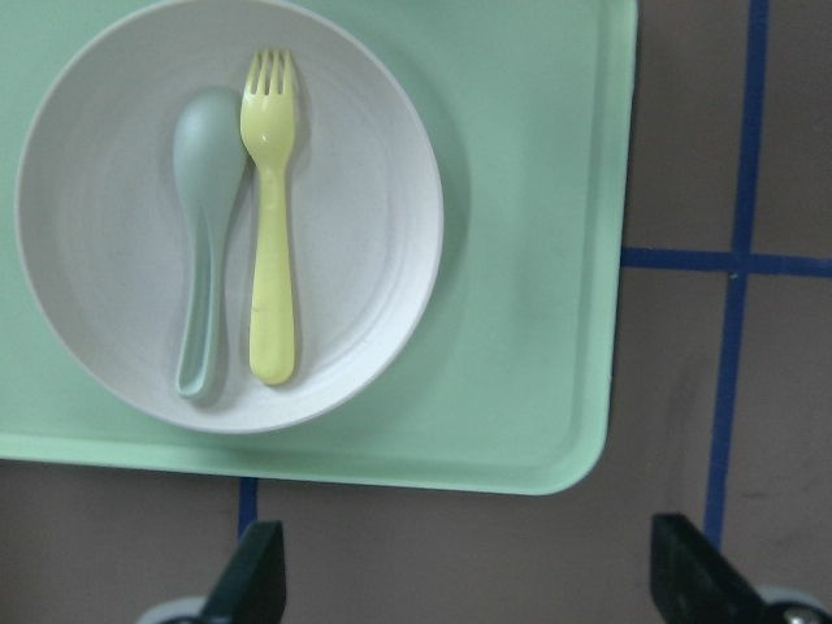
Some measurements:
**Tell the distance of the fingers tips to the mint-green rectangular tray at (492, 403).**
About 6 in from the mint-green rectangular tray.

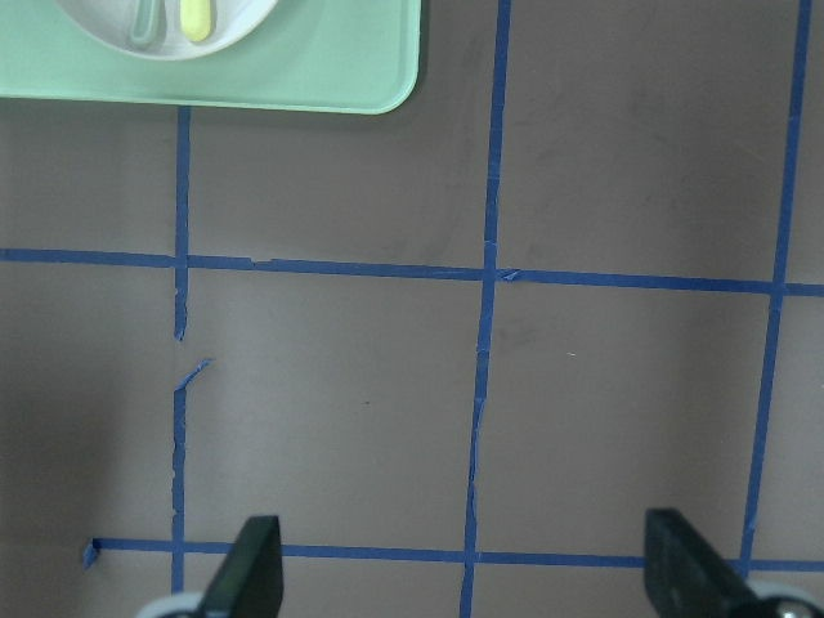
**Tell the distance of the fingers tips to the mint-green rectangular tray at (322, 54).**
About 16 in from the mint-green rectangular tray.

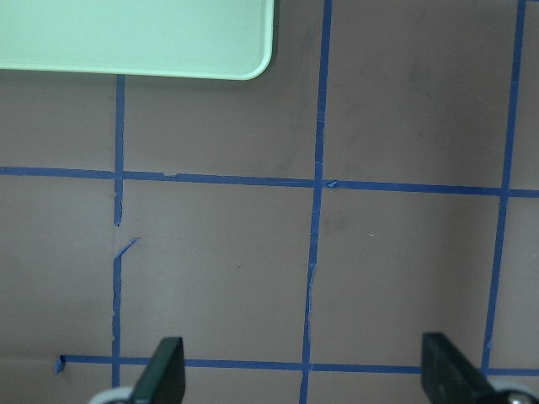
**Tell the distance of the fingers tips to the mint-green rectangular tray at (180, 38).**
About 16 in from the mint-green rectangular tray.

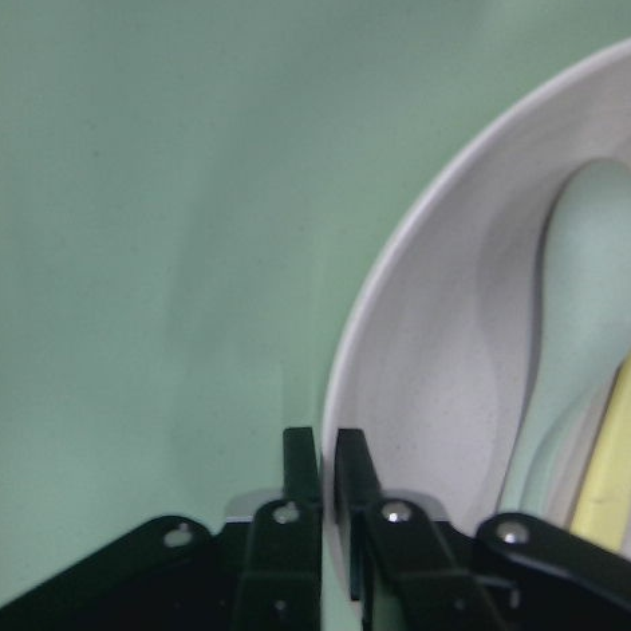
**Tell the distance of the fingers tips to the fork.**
About 4 in from the fork.

